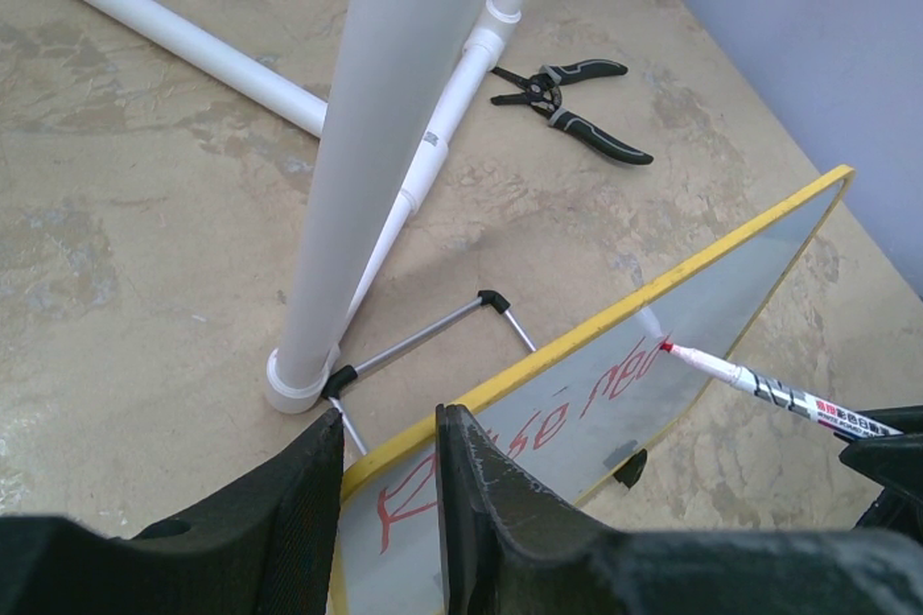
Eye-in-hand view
Q: Of the white pipe at (161, 29) and the marker at (853, 425), how many sit further right in the photo than the marker at (853, 425): one or none?
A: None
Q: Which way would a fan aimed from the marker at (853, 425) at the white pipe at (161, 29) push the air, right or left as seen by the camera?
A: Left
Q: If someone denied that the marker at (853, 425) is farther from the camera than the white pipe at (161, 29), would they be wrong or right?
A: Right
Q: If the white pipe at (161, 29) and the marker at (853, 425) were lined up directly in front of the lens without changing how far each is from it, which would stay fully visible, the marker at (853, 425) or the white pipe at (161, 29)?
A: The marker
